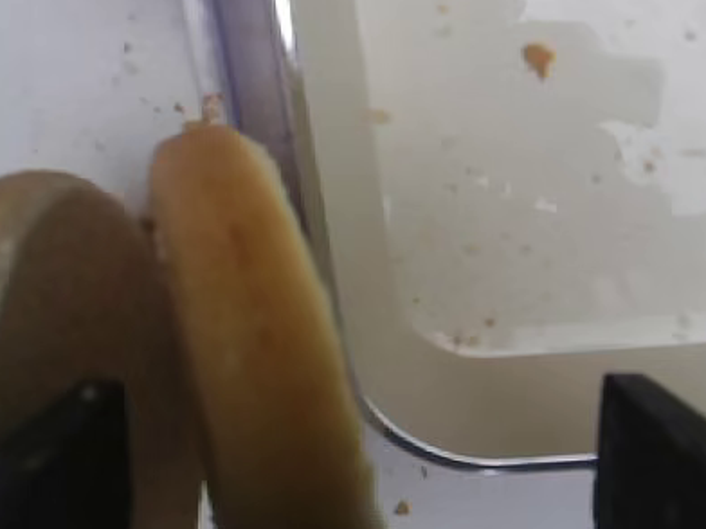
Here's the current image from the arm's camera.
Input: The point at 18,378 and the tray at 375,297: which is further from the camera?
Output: tray at 375,297
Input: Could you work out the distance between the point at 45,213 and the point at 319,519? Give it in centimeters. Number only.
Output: 5.6
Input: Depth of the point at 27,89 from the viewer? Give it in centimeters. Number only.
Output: 17.0
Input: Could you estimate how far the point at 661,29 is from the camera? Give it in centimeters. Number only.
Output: 15.5
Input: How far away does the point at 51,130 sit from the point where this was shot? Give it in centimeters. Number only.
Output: 17.3
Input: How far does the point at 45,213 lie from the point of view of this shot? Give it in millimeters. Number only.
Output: 117
